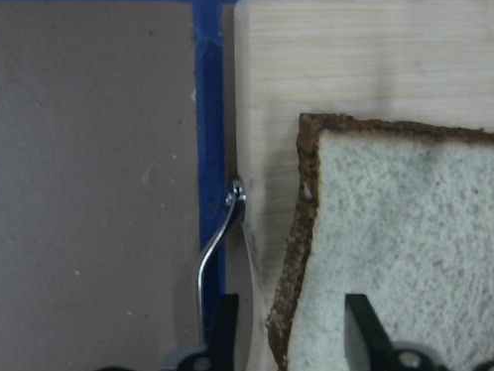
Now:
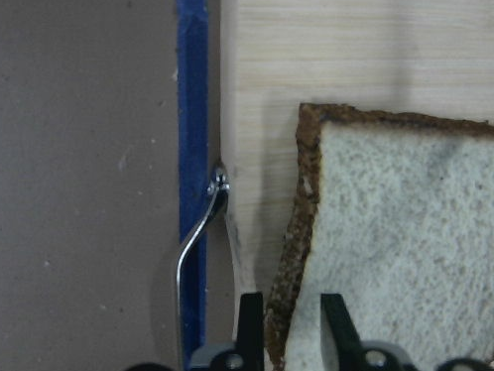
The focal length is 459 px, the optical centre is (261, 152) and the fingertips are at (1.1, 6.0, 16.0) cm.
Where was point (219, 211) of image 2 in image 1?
[237, 220]
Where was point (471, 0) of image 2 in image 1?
[470, 16]
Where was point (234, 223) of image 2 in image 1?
[251, 231]
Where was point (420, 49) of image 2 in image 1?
[421, 63]
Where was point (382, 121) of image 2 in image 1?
[377, 129]
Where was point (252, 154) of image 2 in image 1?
[267, 166]
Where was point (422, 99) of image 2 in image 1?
[426, 110]
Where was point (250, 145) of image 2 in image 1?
[265, 158]
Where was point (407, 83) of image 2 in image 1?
[411, 96]
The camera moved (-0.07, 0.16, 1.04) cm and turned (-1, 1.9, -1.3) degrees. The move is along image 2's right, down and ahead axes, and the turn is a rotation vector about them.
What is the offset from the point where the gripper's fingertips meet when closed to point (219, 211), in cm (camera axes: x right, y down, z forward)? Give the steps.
Same point in image 1: (237, 220)
Lens distortion: small
Without the rotation = (237, 220) rotated by (1, -1.9, 1.3) degrees = (220, 211)
Disparity in x = 220 − 219 = 1 px, too small to triangulate
Estimated depth ≈ 15.7 cm
Right of the camera = (x − centre x) × depth / focal length = (219 − 261) × 15.7 / 459 = -1.4 cm
Down from the camera = (y − centre y) × depth / focal length = (211 − 152) × 15.7 / 459 = 2.0 cm
From the fingertips = (right, down, depth) − fingertips = (-1.4, 2.0, 15.7) − (1.1, 6.0, 16.0) = (-2.5, -4.0, -0.3) cm
Between the fingers? no
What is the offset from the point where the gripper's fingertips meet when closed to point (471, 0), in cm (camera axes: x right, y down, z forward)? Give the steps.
Same point in image 1: (470, 16)
Lens distortion: small
Without the rotation = (470, 16) rotated by (1, -1.9, 1.3) degrees = (456, 14)
Disparity in x = 456 − 471 = -15 px
Pixels from centre = 456 − 261 = 195 px
Depth = (focal length × move right − pixels from centre × move ahead) / disparity = (459 × (-0.07) − 195 × 1.04) / (-15) = (-32.13 − 202.8) / (-15) = -234.93 / (-15) = 15.7 cm
Right of the camera = (x − centre x) × depth / focal length = (471 − 261) × 15.7 / 459 = 7.2 cm
Down from the camera = (y − centre y) × depth / focal length = (0 − 152) × 15.7 / 459 = -5.2 cm
From the fingertips = (right, down, depth) − fingertips = (7.2, -5.2, 15.7) − (1.1, 6.0, 16.0) = (6.1, -11.2, -0.3) cm
Between the fingers? no
